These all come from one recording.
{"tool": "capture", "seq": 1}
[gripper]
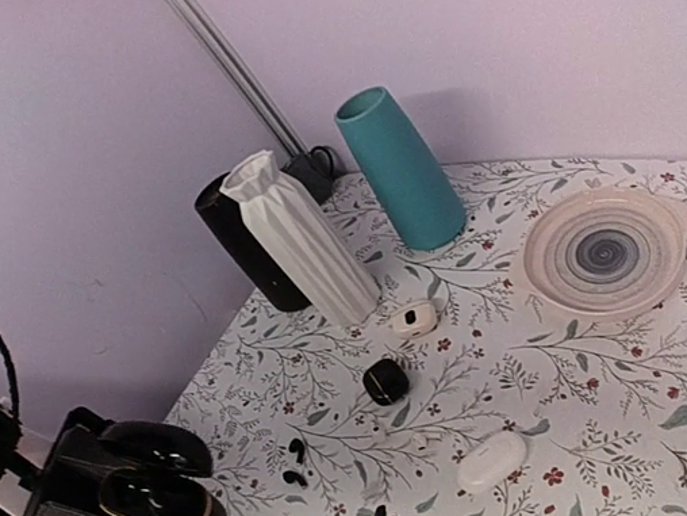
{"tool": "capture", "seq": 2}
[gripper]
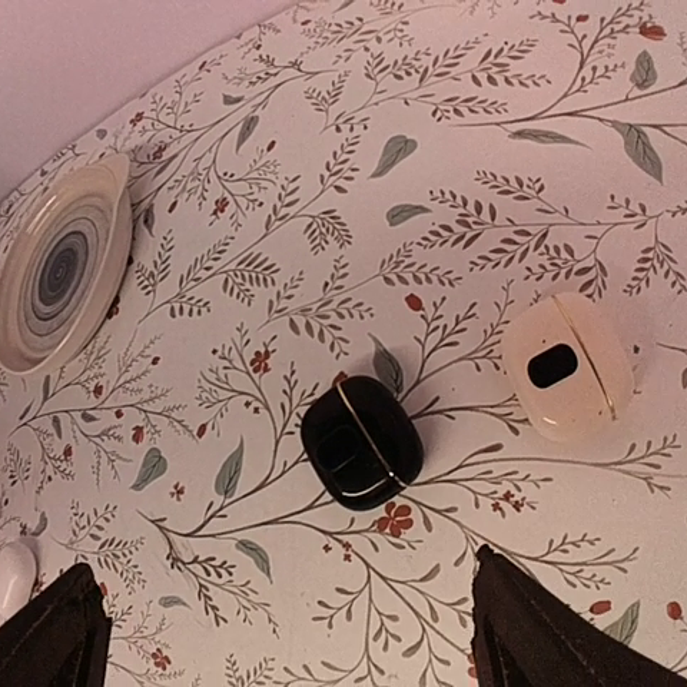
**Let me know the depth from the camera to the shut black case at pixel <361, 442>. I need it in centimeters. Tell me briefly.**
Roughly 18.7 cm from the viewpoint.

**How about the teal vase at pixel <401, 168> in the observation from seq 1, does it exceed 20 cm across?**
nope

